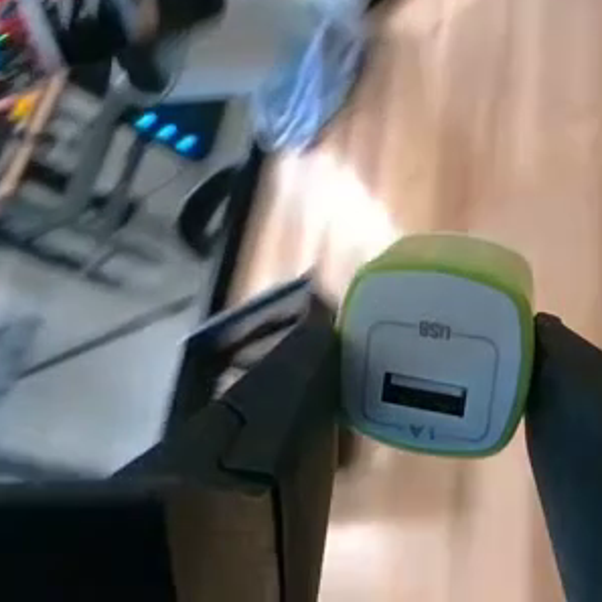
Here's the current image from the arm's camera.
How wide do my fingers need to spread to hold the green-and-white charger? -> Roughly 2.7 cm.
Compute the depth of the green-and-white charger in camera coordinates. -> Roughly 9.2 cm.
